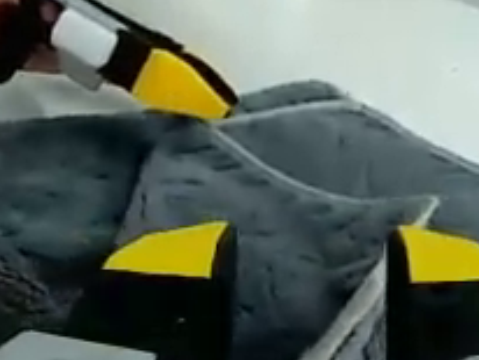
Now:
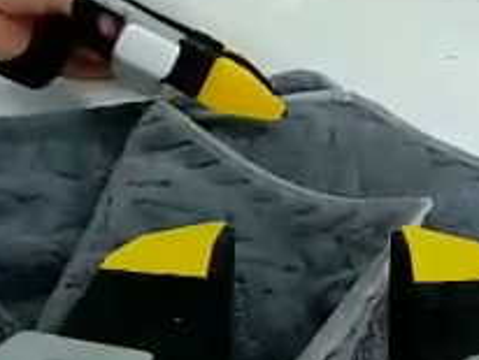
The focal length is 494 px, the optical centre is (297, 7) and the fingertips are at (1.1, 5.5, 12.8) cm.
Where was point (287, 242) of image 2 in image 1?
[306, 237]
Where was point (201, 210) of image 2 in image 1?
[227, 207]
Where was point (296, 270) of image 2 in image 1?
[315, 261]
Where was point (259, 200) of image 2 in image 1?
[280, 200]
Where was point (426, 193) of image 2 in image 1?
[432, 195]
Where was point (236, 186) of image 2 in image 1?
[257, 187]
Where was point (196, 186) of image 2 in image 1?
[222, 186]
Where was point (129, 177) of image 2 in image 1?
[159, 176]
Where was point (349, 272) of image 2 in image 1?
[362, 263]
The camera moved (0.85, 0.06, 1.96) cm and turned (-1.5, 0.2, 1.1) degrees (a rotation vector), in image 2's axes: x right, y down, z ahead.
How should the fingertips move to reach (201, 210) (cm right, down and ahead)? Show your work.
Match in image 1: (227, 207)
Lens distortion: too large to triangulate
Depth by eye: about 17.7 cm
Right of the camera: about -3.7 cm
Down from the camera: about 7.9 cm
From the fingertips = (right, down, depth) - fingertips = (-3.7, 7.9, 17.7) - (1.1, 5.5, 12.8) = (-4.8, 2.4, 4.9) cm
Would the fingertips close on that exact spot? no
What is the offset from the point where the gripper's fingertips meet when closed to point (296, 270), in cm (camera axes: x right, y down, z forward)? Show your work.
Match in image 1: (315, 261)
Lens distortion: significant, but it mostly cancels in the depth
Without the rotation = (315, 261) rotated by (1.5, -0.2, -1.1) degrees = (318, 244)
Parallax in y = 244 - 270 = -26 px
Pixels from centre = 244 - 7 = 237 px
Depth = (focal length * move down - pixels from centre * move ahead) / parallax = (494 * 0.06 - 237 * 1.96) / (-26) = (29.64 - 464.52) / (-26) = -434.88 / (-26) = 16.7 cm
Right of the camera: about 0.0 cm
Down from the camera: about 9.9 cm
From the fingertips = (right, down, depth) - fingertips = (0.0, 9.9, 16.7) - (1.1, 5.5, 12.8) = (-1.1, 4.4, 3.9) cm
Would the fingertips close on that exact spot? no
